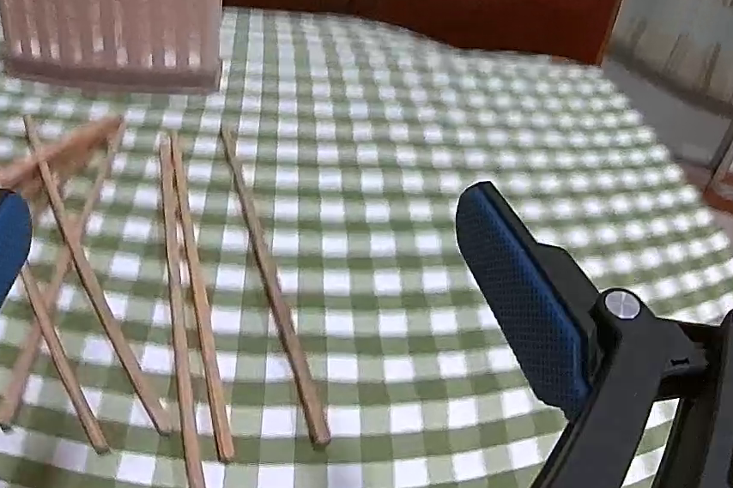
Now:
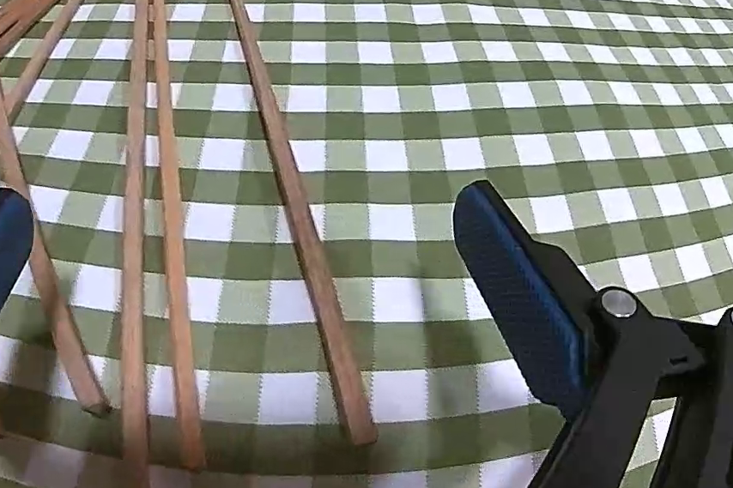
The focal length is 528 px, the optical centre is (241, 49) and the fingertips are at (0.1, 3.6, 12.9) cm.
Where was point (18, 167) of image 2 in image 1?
[95, 279]
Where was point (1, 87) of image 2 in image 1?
[70, 219]
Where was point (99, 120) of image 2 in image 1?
[144, 250]
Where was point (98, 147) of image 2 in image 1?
[146, 269]
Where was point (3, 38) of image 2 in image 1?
[60, 174]
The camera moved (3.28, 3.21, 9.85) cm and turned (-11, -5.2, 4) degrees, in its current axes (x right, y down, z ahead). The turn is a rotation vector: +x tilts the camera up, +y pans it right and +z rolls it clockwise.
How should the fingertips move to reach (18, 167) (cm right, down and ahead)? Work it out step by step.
Match in image 1: (95, 279)
Lens distortion: noticeable, but triangulation still works here
With the camera's turn undone = (95, 279) rotated by (11, 5.2, -4) degrees = (164, 170)
Shift in x = 164 − 18 = 146 px
Pixels from centre = 164 − 241 = -77 px
Depth = (focal length × move right − pixels from centre × move ahead) ÷ shift = (528 × 3.28 − (-77) × 9.85) ÷ 146 = (1731.84 − (-758.45)) ÷ 146 = 2490.29 ÷ 146 = 17.1 cm
Right of the camera ≈ -7.9 cm
Down from the camera ≈ 4.2 cm
From the fingertips = (right, down, depth) − fingertips = (-7.9, 4.2, 17.1) − (0.1, 3.6, 12.9) = (-8.0, 0.6, 4.2) cm
Would the fingertips close on that exact spot? no
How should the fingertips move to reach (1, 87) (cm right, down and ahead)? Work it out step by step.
Match in image 1: (70, 219)
Lens distortion: noticeable, but triangulation still works here
With the camera's turn undone = (70, 219) rotated by (11, 5.2, -4) degrees = (136, 119)
Shift in x = 136 − 1 = 135 px
Pixels from centre = 136 − 241 = -105 px
Depth = (focal length × move right − pixels from centre × move ahead) ÷ shift = (528 × 3.28 − (-105) × 9.85) ÷ 135 = (1731.84 − (-1034.25)) ÷ 135 = 2766.09 ÷ 135 = 20.5 cm
Right of the camera ≈ -10.0 cm
Down from the camera ≈ 1.6 cm
From the fingertips = (right, down, depth) − fingertips = (-10.0, 1.6, 20.5) − (0.1, 3.6, 12.9) = (-10.1, -2.0, 7.6) cm
Would the fingertips close on that exact spot? no
